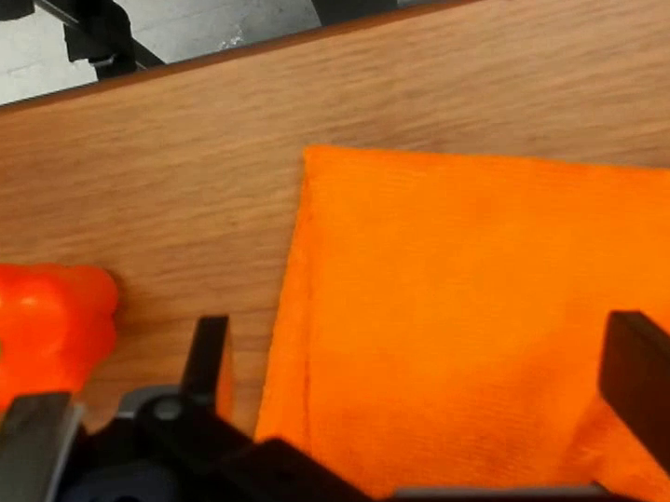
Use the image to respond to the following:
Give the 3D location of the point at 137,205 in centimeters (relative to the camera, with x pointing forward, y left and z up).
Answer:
(24.9, 7.3, 1.7)

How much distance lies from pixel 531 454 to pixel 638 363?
91 millimetres

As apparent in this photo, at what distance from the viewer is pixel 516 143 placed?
0.763ft

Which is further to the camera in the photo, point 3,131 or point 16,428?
point 3,131

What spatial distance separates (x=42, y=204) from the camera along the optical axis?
253 millimetres

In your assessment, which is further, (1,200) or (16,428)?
(1,200)

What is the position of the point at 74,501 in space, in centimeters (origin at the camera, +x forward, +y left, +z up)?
(10.3, 4.1, -3.9)

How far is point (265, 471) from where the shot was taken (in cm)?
9.1

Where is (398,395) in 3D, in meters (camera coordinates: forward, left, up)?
(0.231, -0.021, -0.049)

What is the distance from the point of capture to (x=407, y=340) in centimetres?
23.0

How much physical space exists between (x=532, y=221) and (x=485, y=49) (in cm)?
6.0

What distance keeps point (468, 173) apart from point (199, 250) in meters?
0.098

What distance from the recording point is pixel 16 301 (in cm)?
19.9

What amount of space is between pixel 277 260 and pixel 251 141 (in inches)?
1.71

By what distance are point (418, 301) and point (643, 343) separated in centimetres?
9.0

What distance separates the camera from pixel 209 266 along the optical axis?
0.809 feet

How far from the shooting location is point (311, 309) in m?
0.233

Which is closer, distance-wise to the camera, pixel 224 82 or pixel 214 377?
pixel 214 377

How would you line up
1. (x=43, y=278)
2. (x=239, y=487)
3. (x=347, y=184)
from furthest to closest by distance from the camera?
(x=347, y=184), (x=43, y=278), (x=239, y=487)

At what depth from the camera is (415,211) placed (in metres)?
0.227

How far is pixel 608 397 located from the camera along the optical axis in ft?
0.533

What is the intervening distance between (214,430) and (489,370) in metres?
0.140

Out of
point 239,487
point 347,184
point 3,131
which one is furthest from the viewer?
point 3,131
